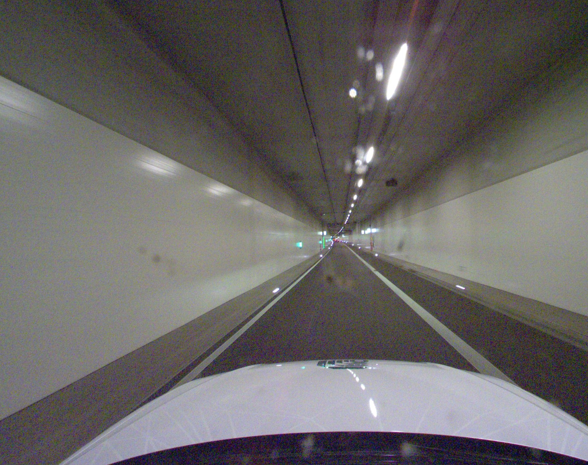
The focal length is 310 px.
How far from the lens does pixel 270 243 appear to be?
13425mm

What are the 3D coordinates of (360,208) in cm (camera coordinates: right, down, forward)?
(770, -267, 3490)

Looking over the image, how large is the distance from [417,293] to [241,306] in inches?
183

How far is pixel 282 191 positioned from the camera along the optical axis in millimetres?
16706

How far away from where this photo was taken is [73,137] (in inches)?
157

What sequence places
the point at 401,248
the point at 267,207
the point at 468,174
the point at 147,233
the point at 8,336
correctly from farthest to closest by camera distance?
the point at 401,248 > the point at 267,207 > the point at 468,174 > the point at 147,233 > the point at 8,336

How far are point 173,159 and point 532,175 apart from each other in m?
7.69

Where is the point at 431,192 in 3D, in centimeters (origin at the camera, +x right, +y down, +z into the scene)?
(673, -191, 1453)

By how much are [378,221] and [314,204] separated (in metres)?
10.1

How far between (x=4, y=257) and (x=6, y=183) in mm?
656

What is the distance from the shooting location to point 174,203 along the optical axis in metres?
6.07

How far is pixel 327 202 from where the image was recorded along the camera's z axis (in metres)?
28.1

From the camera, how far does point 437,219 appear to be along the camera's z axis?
13.8 metres

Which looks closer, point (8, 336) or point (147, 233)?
point (8, 336)

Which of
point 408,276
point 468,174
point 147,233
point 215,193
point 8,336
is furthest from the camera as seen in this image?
point 408,276

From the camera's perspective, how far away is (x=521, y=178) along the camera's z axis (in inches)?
278

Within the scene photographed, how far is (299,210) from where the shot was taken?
2344 centimetres

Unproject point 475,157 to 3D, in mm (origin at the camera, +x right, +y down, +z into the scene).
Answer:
(5910, -2417, 9522)

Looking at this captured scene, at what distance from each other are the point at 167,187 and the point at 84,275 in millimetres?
2237

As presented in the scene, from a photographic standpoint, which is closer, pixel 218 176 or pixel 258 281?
pixel 218 176

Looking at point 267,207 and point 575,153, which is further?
point 267,207

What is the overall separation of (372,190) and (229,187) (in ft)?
50.6

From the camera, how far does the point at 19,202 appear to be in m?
3.34
